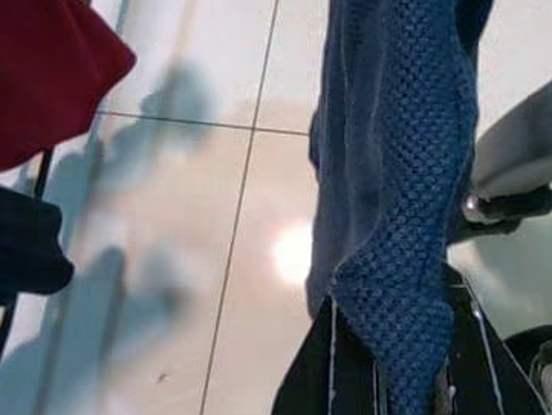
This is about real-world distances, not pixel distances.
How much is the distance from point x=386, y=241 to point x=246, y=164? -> Approx. 886 mm.
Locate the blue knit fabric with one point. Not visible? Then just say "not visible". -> x=412, y=153
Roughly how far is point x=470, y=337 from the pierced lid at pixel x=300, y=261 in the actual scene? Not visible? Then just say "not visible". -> not visible
